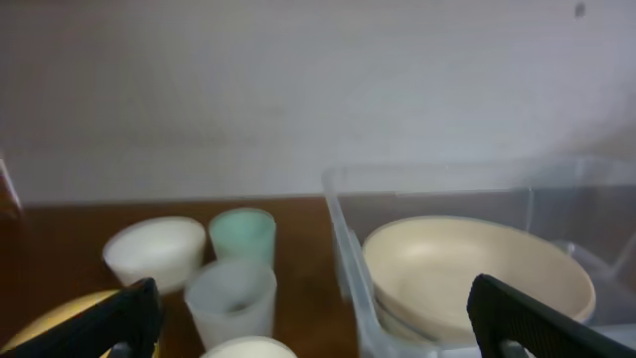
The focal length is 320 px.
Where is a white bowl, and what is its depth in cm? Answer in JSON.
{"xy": [153, 250], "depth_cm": 45.6}
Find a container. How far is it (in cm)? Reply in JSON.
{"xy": [563, 199], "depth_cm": 44.3}
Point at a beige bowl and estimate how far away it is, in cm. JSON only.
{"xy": [429, 253], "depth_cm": 40.3}
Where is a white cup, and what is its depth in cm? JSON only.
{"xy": [231, 292], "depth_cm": 32.3}
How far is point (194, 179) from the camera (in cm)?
64.1
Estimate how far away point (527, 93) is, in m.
0.606
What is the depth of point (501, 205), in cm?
44.1
